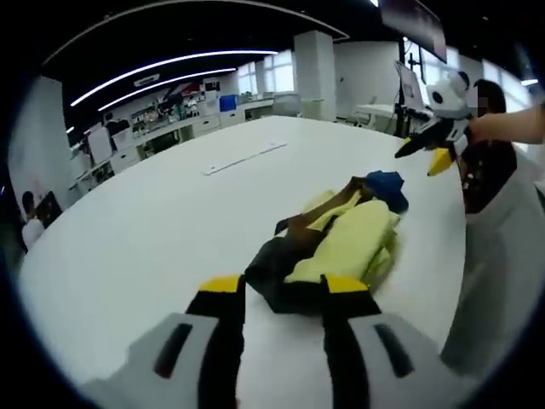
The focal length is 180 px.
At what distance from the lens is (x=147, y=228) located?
0.292 meters

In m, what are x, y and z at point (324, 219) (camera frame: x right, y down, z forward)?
(0.052, 0.023, 0.209)

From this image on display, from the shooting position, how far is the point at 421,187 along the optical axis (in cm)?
32.2

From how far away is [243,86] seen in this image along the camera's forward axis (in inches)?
231.23

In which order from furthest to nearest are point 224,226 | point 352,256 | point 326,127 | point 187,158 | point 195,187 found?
point 326,127 → point 187,158 → point 195,187 → point 224,226 → point 352,256

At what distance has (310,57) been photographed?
333.0cm

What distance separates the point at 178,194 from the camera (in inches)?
15.40

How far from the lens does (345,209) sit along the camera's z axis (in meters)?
0.220

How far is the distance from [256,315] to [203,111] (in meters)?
2.659

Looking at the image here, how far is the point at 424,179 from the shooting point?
0.351 metres

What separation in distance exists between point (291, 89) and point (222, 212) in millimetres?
5875

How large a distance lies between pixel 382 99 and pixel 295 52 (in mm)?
2590

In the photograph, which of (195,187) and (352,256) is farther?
(195,187)

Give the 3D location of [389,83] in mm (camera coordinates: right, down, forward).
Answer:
(2806, -3007, 3276)

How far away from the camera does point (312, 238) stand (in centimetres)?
19.5

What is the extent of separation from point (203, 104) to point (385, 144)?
2381mm

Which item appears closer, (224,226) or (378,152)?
(224,226)

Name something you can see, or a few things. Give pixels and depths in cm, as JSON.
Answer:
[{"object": "white table", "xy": [153, 213], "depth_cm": 33.5}, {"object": "crumpled garment", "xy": [336, 246], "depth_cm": 17.5}]
